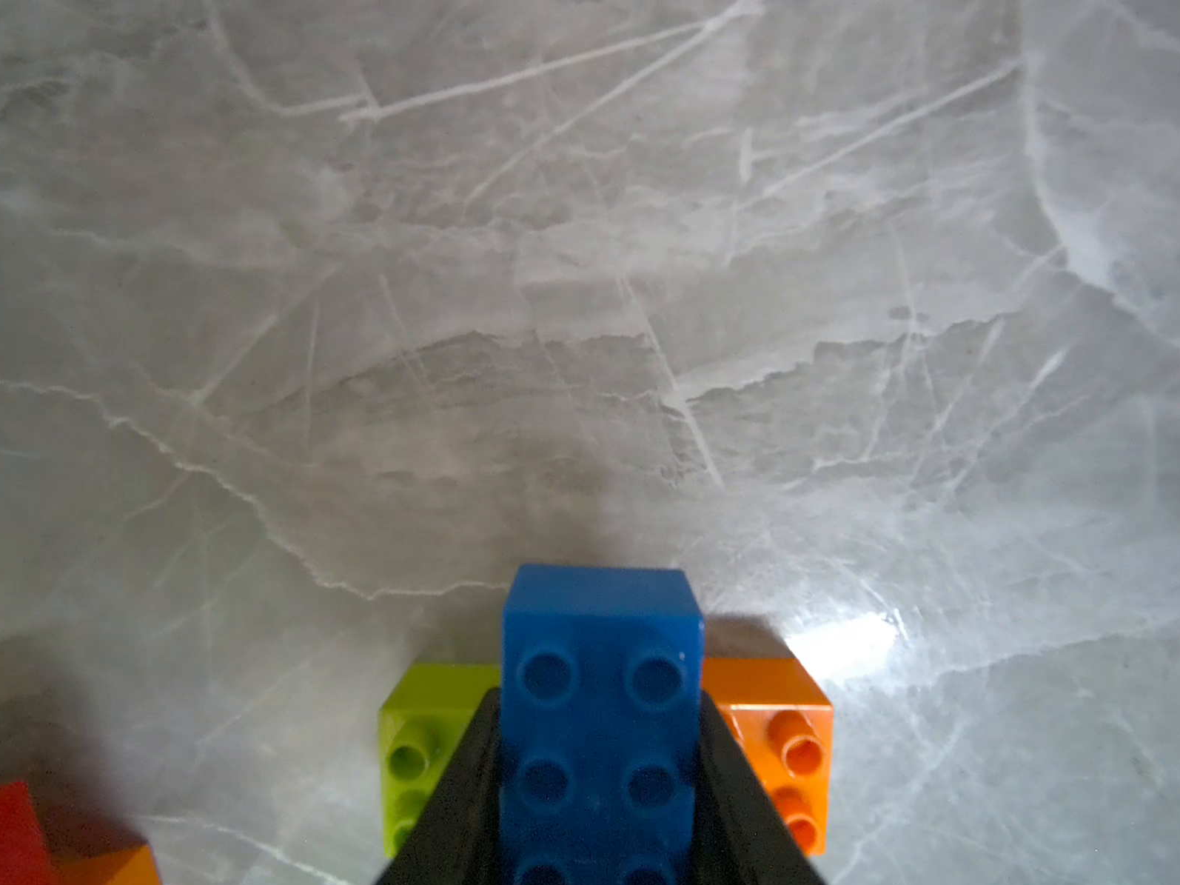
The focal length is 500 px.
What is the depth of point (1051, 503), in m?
0.12
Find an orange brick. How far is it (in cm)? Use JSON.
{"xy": [776, 711], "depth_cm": 10.4}
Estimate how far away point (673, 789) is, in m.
0.08
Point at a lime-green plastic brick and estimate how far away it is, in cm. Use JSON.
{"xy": [426, 714], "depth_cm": 10.6}
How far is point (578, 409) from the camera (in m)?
0.12
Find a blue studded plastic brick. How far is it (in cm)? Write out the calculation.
Position in the image: (604, 631)
Endpoints: (501, 726), (697, 732)
Size in pixels = √((697 − 501)² + (732 − 726)²) = 196 px
Real size ≈ 3.0 cm
Depth = focal length × real size / size in pixels = 500 × 3.0 / 196 = 7.7 cm
